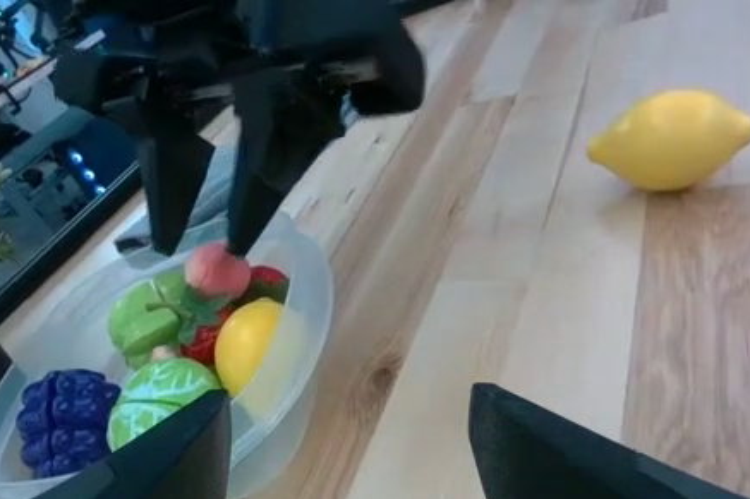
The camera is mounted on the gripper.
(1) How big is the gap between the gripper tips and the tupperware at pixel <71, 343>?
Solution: 12 inches
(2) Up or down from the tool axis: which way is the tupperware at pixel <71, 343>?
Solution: down
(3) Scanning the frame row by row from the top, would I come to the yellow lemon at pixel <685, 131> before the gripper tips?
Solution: yes
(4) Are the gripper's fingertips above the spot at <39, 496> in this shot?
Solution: yes
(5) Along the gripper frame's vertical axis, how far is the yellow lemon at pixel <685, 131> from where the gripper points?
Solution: up by 2 inches
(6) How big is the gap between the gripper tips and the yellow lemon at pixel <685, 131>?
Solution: 9 inches
